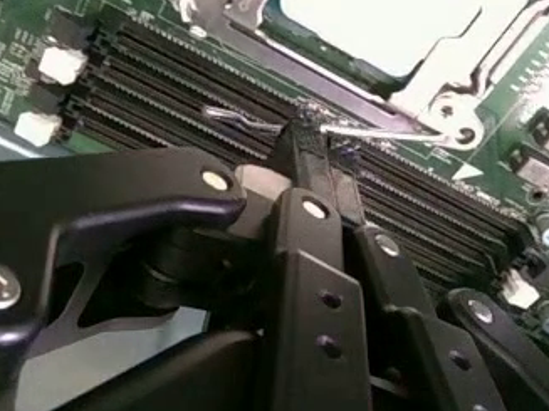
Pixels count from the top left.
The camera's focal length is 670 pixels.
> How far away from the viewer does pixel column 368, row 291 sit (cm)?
About 11 centimetres.
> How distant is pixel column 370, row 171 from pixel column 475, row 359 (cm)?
About 10 centimetres.
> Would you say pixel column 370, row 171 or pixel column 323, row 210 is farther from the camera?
Pixel column 370, row 171.
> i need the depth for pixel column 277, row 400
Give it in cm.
About 7 centimetres.
